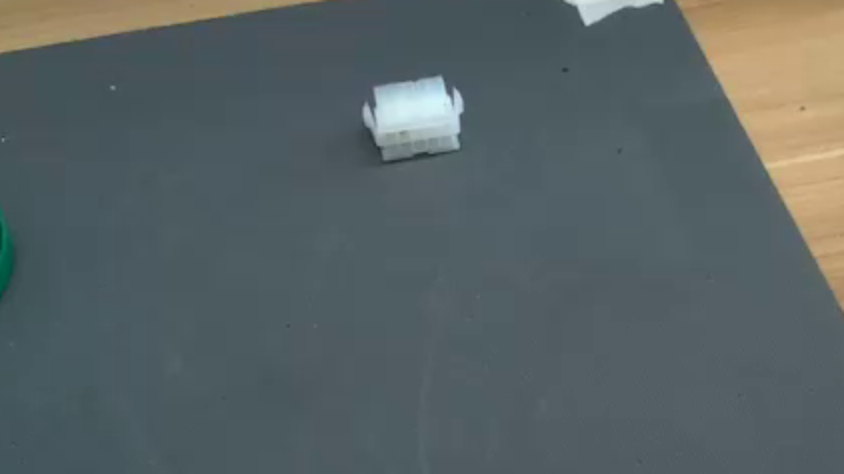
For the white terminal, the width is 1.2 inches.
